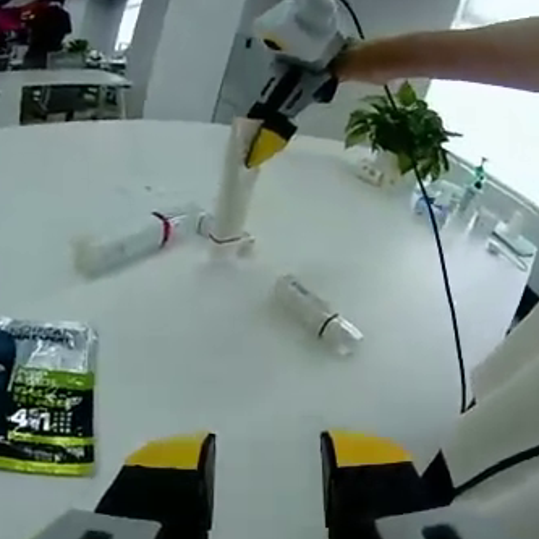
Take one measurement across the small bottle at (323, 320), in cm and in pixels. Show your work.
Actual span: about 12.1 cm
Endpoints: (277, 281), (354, 347)
Span in pixels = sqrt((354 - 277)^2 + (347 - 281)^2) = 101 px
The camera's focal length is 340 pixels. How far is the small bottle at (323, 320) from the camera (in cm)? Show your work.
Distance from the camera = focal length * actual span / span in pixels = 340 * 12.1 / 101 = 40.7 cm
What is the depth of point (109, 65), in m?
3.63
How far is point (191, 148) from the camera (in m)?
0.87
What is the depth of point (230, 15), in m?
2.21
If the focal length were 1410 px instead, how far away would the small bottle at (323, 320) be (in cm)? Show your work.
Distance from the camera = focal length * actual span / span in pixels = 1410 * 12.1 / 101 = 168.9 cm
